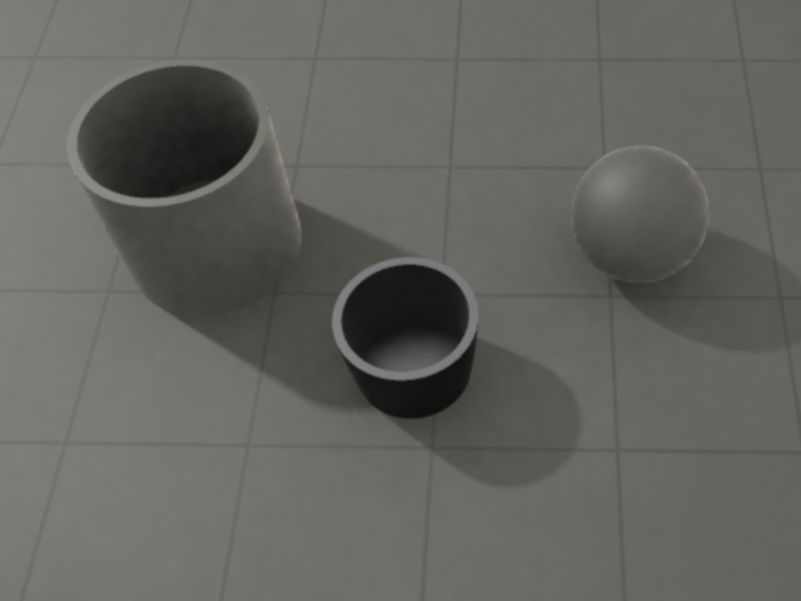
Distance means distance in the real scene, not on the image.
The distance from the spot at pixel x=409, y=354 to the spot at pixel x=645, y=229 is 7.5 cm.
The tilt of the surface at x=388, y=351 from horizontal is 0 degrees.
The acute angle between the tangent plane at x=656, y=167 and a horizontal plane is 9 degrees.
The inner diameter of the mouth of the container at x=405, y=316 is 3.4 cm.
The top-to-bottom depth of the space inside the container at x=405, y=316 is 2.4 cm.
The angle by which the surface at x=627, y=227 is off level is 50 degrees.
